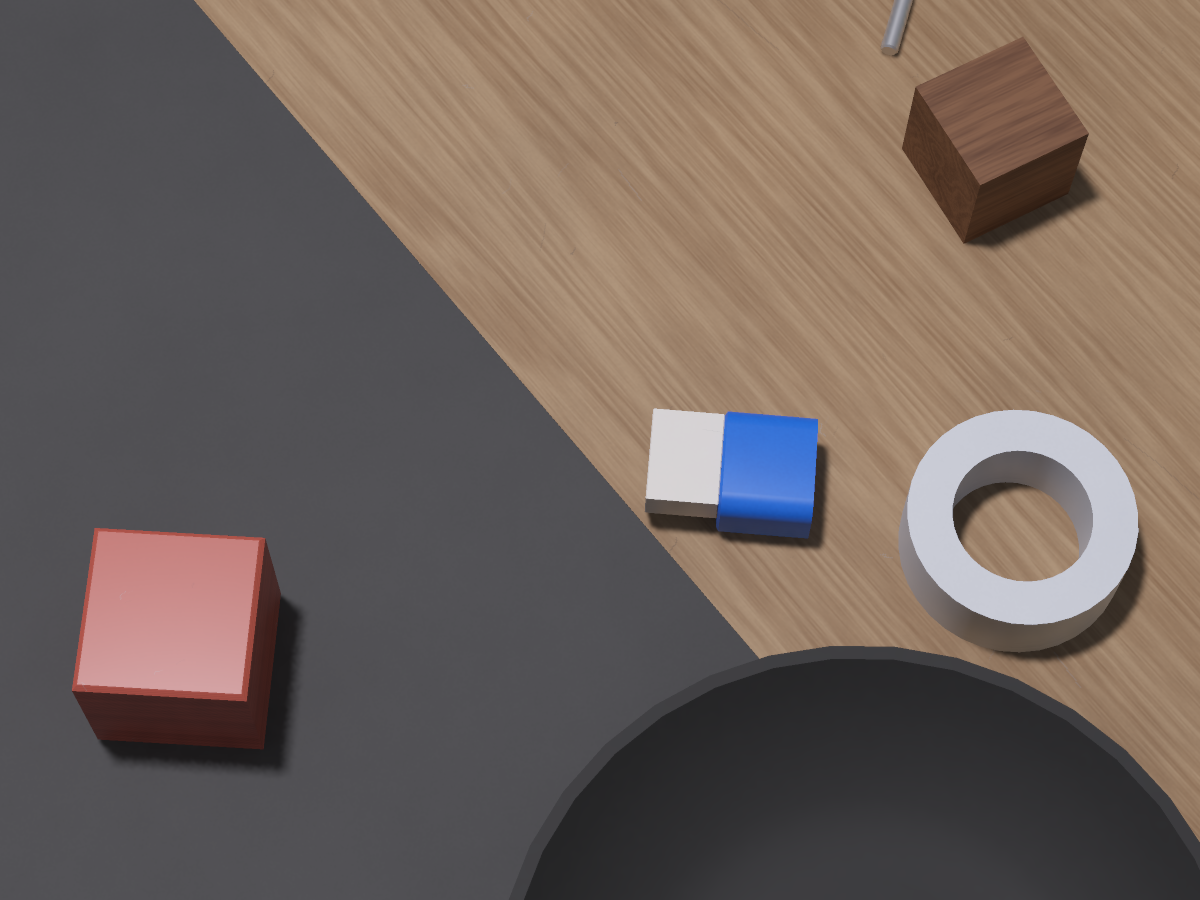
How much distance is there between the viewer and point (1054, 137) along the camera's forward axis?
25.74 inches

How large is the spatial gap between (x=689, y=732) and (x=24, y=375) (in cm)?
18.5

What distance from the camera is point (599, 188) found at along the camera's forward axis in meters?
0.681

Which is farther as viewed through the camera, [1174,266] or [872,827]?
[1174,266]

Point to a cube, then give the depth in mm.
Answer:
[993,139], 653 mm

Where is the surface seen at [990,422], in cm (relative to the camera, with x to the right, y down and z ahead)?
(9.0, -0.6, 63.7)

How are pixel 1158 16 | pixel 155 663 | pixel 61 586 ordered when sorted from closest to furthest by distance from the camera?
pixel 155 663, pixel 61 586, pixel 1158 16

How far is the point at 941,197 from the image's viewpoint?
676 millimetres

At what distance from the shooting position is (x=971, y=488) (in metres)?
0.648

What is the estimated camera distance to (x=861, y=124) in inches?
27.13

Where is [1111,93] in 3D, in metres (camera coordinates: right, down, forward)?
(0.128, -0.089, 0.693)

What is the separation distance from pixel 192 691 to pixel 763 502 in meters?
0.137

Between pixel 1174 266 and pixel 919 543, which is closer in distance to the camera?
pixel 919 543

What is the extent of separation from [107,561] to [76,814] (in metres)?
0.060

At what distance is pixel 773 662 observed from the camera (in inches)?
23.71

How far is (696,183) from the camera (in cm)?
68.2

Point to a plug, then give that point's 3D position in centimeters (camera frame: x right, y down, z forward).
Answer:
(734, 470), at (3.1, 0.5, 63.3)

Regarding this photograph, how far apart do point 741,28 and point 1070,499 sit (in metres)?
0.151

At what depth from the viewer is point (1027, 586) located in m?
0.621
